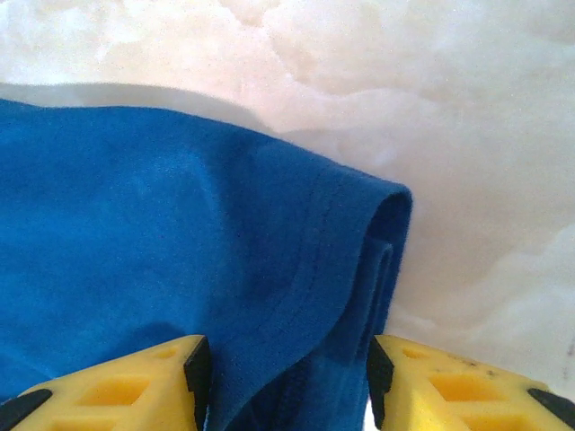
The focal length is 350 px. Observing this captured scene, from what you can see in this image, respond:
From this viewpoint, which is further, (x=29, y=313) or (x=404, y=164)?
(x=29, y=313)

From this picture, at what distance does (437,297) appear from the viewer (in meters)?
0.098

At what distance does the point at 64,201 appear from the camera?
121 mm

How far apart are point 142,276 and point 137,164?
1.46 inches

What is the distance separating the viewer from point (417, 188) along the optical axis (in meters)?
0.097

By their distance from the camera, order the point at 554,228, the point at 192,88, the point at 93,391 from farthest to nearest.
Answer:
the point at 192,88 → the point at 554,228 → the point at 93,391

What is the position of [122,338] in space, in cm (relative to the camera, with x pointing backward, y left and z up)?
(-12.3, 5.8, -4.2)

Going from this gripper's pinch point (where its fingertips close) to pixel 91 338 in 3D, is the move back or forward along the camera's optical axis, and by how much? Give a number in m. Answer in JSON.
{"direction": "forward", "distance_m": 0.033}

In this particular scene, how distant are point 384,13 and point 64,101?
11.4 centimetres

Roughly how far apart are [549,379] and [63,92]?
179mm

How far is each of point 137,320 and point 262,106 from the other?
8.3 cm

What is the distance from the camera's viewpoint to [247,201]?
10.1 centimetres

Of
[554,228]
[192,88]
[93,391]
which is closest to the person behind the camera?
[93,391]

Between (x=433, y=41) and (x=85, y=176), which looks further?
(x=85, y=176)

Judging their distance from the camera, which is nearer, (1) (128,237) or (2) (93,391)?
(2) (93,391)

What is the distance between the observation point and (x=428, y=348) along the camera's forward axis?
8.0cm

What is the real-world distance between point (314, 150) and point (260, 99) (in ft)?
0.075

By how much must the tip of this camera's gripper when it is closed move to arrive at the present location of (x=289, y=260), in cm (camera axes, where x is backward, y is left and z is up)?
(-0.2, 0.0, 2.4)

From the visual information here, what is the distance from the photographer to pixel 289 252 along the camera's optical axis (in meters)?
0.095

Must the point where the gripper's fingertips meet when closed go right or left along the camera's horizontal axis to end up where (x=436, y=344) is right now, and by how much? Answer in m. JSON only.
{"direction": "right", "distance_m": 0.041}

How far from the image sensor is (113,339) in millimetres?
124

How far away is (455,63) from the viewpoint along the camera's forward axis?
9.1cm

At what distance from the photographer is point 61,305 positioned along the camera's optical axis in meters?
0.129

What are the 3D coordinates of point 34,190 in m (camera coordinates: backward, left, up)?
(-0.123, 0.089, 0.010)

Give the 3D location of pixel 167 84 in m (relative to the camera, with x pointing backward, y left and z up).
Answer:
(-0.115, 0.039, 0.044)

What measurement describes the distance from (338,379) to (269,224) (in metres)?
0.046

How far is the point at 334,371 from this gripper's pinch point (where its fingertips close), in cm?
1.3
